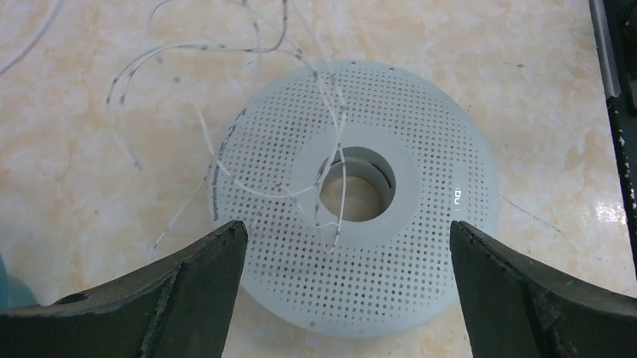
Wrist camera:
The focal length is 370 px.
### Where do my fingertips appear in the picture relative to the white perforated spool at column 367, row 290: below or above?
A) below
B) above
B)

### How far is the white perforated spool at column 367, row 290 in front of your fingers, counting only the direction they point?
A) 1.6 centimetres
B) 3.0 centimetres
A)

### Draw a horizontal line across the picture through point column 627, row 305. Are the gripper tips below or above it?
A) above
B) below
A)

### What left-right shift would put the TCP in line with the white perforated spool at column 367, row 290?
1.2 centimetres to the right.

